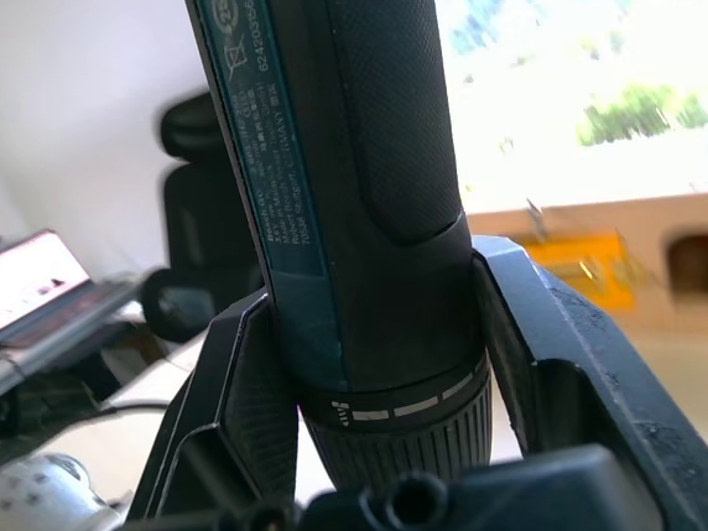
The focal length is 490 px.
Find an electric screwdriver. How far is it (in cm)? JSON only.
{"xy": [322, 56], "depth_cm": 6.5}
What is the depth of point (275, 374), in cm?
8.2
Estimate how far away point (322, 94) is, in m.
0.07
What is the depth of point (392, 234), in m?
0.07
